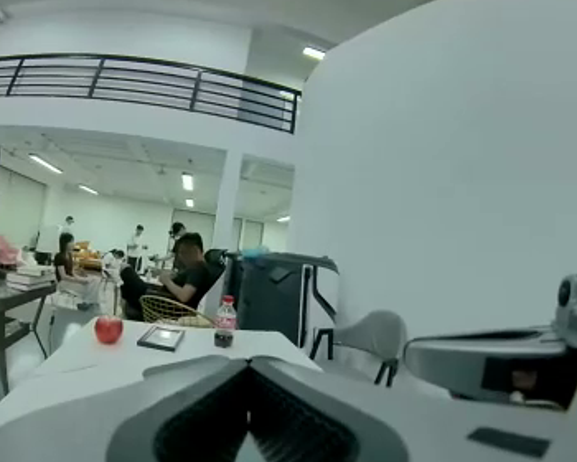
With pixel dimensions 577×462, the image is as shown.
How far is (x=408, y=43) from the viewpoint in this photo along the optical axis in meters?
1.551

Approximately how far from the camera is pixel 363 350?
5.256ft

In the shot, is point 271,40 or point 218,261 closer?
point 218,261

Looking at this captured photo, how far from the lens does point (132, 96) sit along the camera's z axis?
2753mm

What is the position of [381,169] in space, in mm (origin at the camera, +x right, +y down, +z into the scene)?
(675, -442, 1768)

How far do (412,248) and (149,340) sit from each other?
4.632ft

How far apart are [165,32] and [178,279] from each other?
3.835 metres

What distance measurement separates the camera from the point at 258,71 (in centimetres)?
388.4

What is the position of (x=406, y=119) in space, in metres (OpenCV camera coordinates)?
(0.809, -0.742, 1.581)

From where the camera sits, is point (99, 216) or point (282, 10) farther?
point (99, 216)

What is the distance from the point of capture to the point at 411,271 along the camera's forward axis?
141.3 centimetres

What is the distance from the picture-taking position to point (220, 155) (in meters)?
3.279

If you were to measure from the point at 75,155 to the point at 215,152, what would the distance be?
2799 millimetres

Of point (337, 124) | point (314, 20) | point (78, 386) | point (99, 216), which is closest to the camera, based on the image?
point (78, 386)

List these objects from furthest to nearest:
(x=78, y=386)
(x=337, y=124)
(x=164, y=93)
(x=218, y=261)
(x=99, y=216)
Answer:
(x=99, y=216) → (x=164, y=93) → (x=337, y=124) → (x=218, y=261) → (x=78, y=386)

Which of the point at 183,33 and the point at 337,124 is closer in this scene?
the point at 337,124

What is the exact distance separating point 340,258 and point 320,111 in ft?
5.665

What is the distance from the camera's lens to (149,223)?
5.511 m

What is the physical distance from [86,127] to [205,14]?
8.685 ft

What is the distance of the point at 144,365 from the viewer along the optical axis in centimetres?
47.9

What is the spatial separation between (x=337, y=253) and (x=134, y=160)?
3.575 meters

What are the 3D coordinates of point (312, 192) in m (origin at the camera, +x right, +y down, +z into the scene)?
(0.262, -0.418, 2.708)

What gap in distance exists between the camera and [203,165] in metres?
3.794
